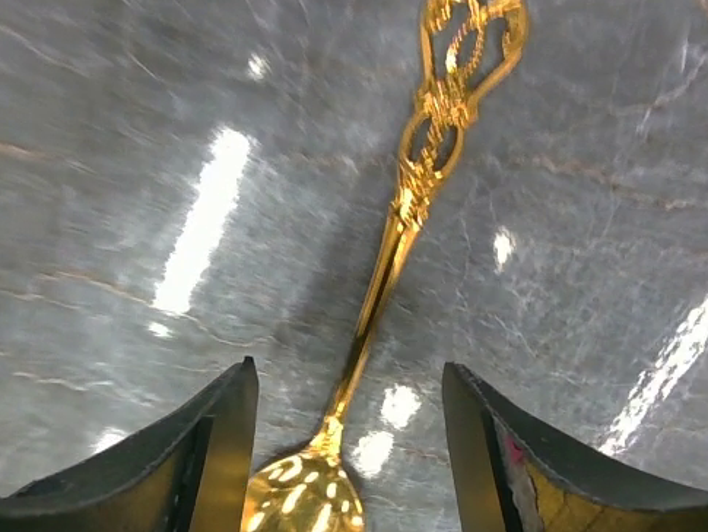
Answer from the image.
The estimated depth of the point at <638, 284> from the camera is 0.153 metres.
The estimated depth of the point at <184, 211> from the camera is 0.157 metres.
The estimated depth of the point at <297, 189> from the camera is 0.153 metres.
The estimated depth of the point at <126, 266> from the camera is 0.162 metres.
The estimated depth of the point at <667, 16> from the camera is 0.137 metres.
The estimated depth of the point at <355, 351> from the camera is 0.163 metres.
